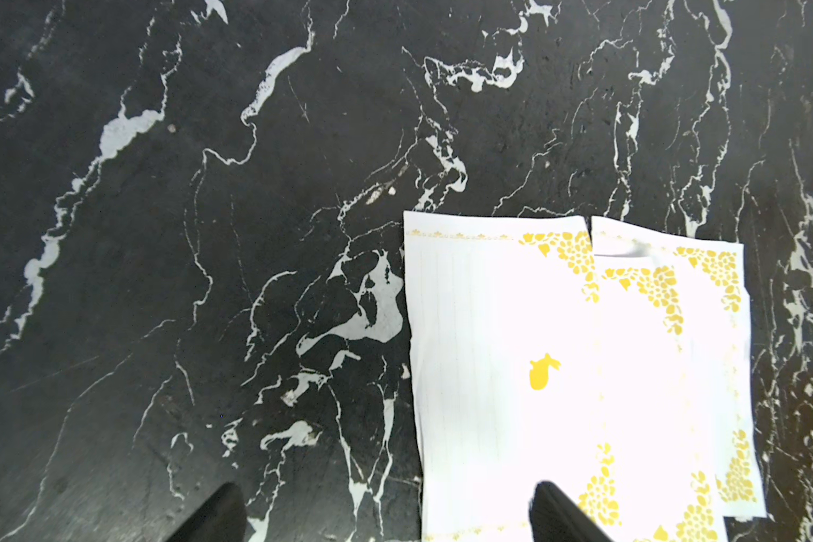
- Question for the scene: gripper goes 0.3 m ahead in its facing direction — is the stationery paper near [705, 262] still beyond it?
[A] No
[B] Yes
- A
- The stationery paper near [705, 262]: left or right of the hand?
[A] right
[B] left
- A
